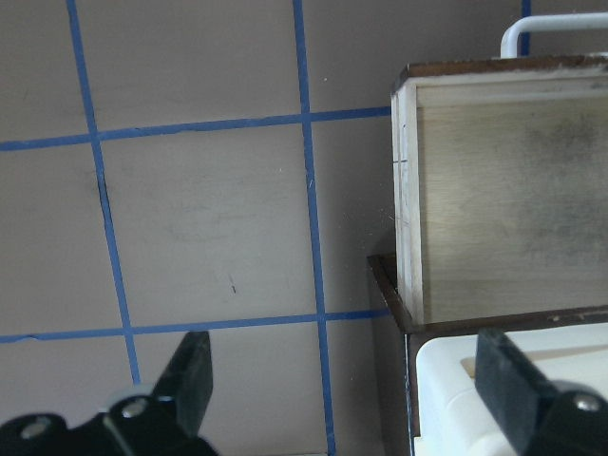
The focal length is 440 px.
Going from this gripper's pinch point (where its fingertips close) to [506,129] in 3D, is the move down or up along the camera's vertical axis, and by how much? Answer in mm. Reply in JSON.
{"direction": "up", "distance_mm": 122}

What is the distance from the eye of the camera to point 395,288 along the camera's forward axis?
40.2 centimetres

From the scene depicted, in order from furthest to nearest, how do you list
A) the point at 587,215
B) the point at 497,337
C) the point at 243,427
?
the point at 243,427, the point at 587,215, the point at 497,337

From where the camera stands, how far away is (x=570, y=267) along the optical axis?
388 millimetres

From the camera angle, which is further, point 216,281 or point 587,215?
point 216,281

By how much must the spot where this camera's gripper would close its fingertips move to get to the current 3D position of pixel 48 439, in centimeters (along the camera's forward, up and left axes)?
(-6.9, -0.5, 6.5)

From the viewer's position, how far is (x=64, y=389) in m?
0.560

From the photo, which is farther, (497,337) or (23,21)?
(23,21)

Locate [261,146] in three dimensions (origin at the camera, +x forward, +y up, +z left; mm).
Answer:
(497, 90, 56)

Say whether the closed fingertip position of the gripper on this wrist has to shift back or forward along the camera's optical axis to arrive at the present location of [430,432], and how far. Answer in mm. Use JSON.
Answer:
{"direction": "forward", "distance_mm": 123}

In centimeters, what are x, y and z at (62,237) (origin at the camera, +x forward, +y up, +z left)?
(52.1, -1.2, 29.3)

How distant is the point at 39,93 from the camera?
489 mm

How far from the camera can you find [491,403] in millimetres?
131

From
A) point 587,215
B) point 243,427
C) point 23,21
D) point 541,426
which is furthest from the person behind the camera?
point 243,427

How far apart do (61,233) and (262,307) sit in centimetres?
25.2

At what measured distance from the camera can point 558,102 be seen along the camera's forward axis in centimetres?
37.5

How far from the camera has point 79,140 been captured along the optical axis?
498 millimetres

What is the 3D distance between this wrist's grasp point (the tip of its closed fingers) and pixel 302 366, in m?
0.413

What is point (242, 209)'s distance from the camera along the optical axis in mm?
511

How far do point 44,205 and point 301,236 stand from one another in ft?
0.986

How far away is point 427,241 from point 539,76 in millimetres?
152

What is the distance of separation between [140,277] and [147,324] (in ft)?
0.195

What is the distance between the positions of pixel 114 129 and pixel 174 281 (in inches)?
7.33

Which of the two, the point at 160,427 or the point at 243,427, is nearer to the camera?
the point at 160,427

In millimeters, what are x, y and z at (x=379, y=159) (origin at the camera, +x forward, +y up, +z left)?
(498, 77, -76)

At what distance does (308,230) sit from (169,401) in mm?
410

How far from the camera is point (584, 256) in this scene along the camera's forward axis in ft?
1.270
